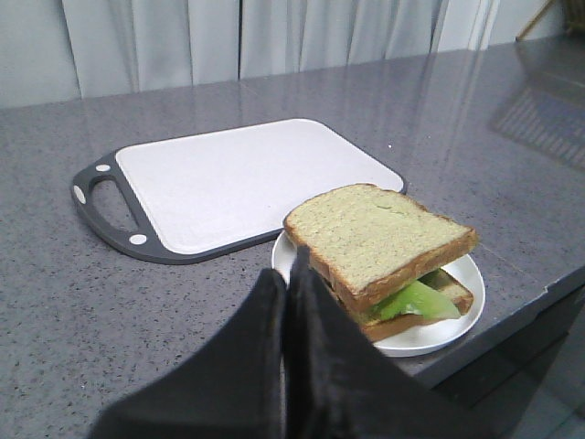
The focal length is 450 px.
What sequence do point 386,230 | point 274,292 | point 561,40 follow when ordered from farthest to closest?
1. point 561,40
2. point 386,230
3. point 274,292

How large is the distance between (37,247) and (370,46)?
803mm

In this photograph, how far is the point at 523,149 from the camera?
673 mm

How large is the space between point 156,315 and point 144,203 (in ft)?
0.512

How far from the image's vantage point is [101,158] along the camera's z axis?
54.9 cm

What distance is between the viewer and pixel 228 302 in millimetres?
376

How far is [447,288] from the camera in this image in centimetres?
37.6

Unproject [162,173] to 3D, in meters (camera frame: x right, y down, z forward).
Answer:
(-0.155, -0.031, 0.532)

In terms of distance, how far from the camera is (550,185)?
1.919 feet

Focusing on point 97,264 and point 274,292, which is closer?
point 274,292

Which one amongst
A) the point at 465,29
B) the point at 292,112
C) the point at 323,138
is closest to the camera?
the point at 323,138

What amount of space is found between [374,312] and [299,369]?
257 mm

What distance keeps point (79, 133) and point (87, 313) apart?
1.127ft

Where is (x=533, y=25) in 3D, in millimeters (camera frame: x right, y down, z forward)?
(688, -499, 1296)

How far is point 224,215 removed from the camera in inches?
18.52

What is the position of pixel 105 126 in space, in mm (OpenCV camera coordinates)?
(-268, -103, 644)

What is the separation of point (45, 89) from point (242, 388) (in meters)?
0.747

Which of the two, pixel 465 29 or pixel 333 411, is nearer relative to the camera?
pixel 333 411

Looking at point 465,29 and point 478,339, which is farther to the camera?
point 465,29

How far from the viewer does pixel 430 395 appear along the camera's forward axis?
0.066 m

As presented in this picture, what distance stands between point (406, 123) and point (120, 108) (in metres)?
0.455

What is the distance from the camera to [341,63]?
0.975m

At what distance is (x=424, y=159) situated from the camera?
625 millimetres
